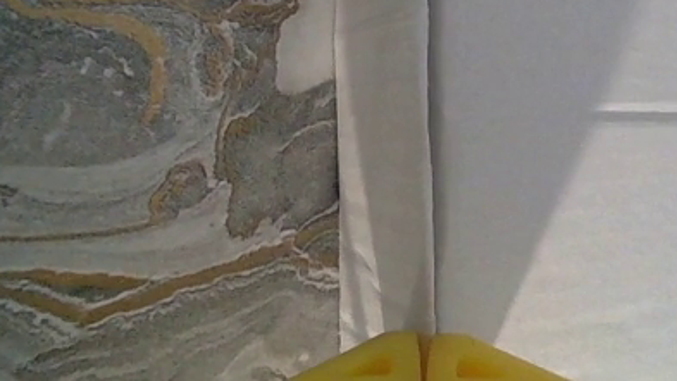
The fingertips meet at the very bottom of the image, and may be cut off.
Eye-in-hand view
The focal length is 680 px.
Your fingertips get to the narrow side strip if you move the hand 6 mm left, 34 mm up and 36 mm forward.
